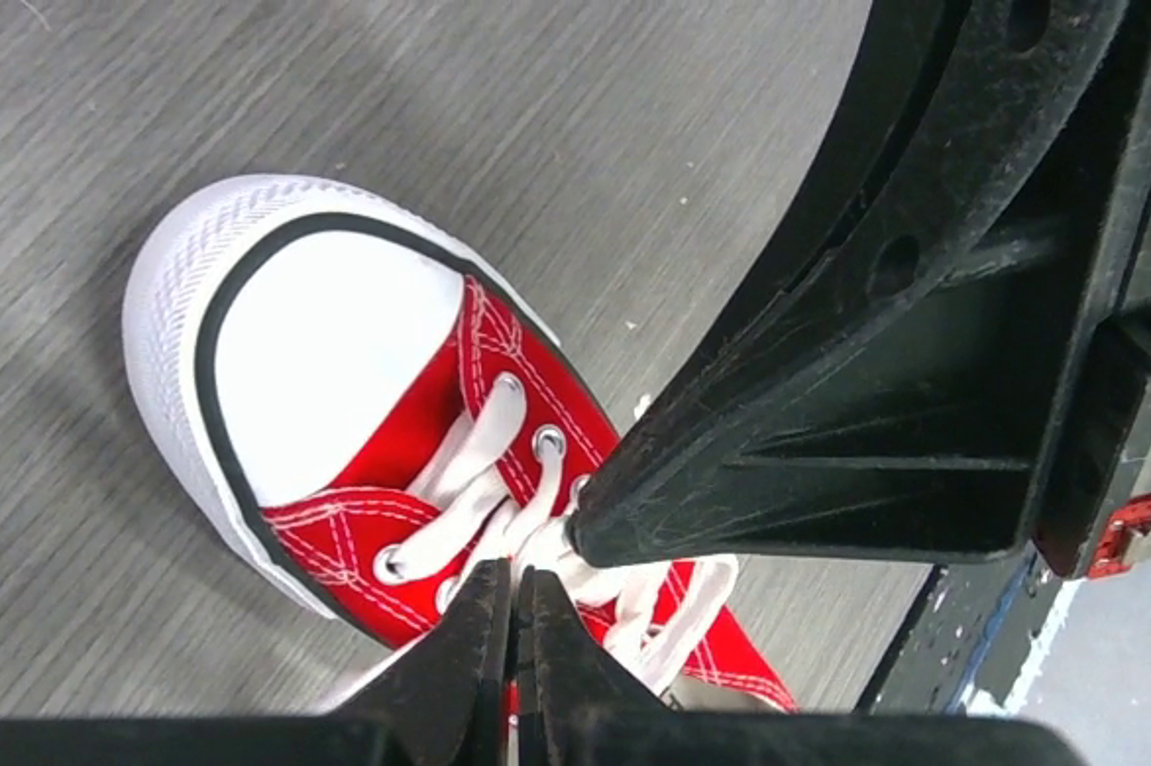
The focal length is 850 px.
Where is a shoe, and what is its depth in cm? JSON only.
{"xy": [382, 431], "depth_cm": 17.5}
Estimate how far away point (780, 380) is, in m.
0.13
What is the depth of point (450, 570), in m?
0.18
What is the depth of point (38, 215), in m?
0.17
